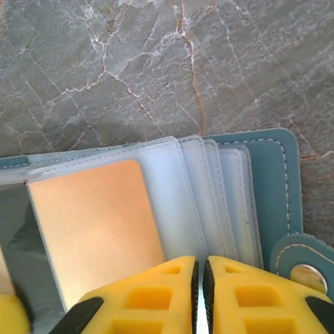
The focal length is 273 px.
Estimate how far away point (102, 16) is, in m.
0.10
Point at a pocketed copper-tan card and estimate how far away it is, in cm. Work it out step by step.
Position in the image: (90, 223)
Edge pixels: (46, 248), (153, 219)
Span in pixels = √((153 − 46)² + (248 − 219)²) = 111 px
Real span ≈ 3.9 cm
Depth = focal length × real span / span in pixels = 273 × 3.9 / 111 = 9.6 cm
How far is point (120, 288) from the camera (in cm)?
6.7
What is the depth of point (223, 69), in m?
0.09
